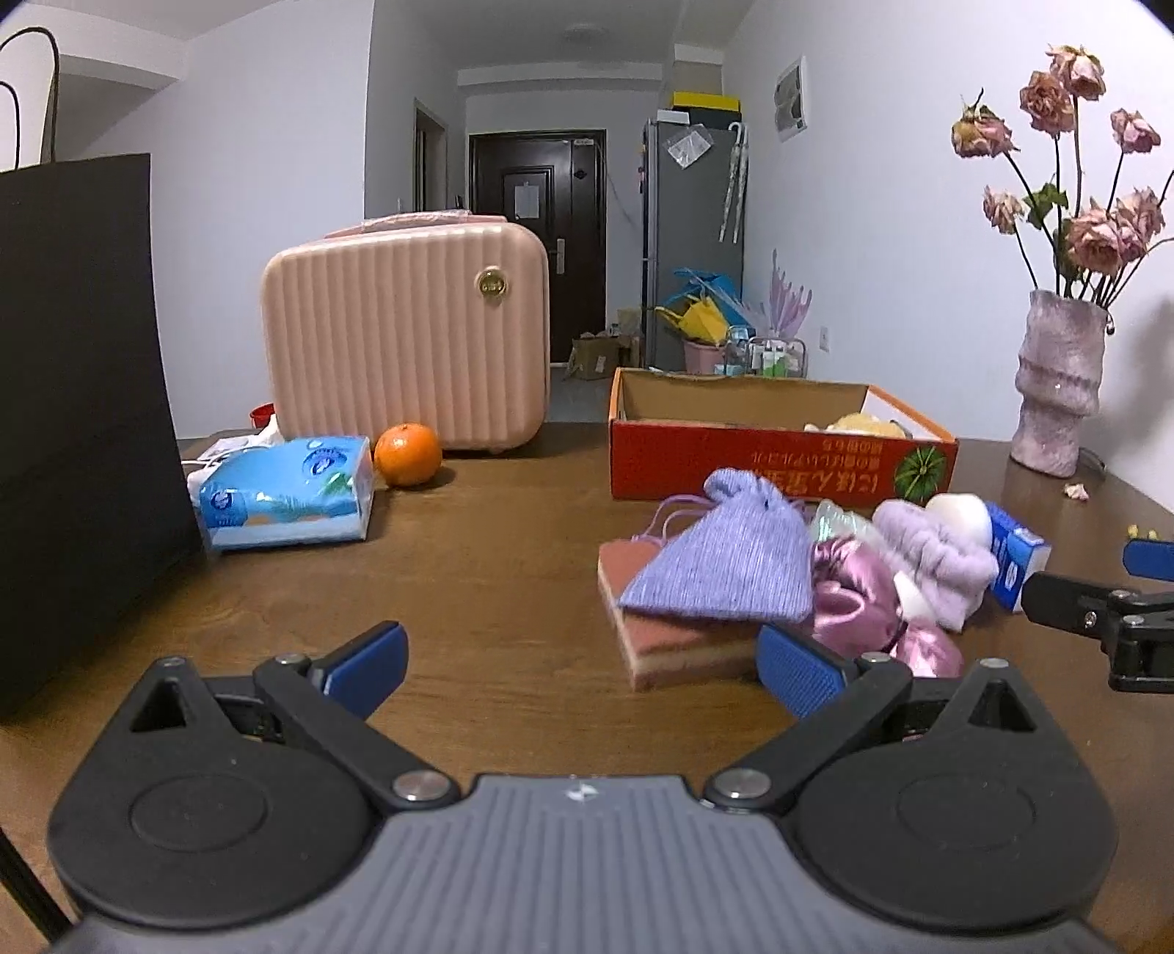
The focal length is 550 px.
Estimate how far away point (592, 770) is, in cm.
21.6
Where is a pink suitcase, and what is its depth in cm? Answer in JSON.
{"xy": [397, 319], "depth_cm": 49.7}
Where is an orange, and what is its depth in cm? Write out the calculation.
Pixel: (409, 455)
Endpoints: (398, 426), (417, 485)
Size in the image = sqrt((417 - 398)^2 + (485 - 426)^2) = 62 px
True size ≈ 5.8 cm
Depth = focal length * true size / size in the image = 550 * 5.8 / 62 = 51.5 cm
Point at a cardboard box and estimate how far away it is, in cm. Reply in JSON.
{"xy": [679, 428], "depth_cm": 43.6}
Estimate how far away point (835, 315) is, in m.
1.722
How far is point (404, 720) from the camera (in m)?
0.239
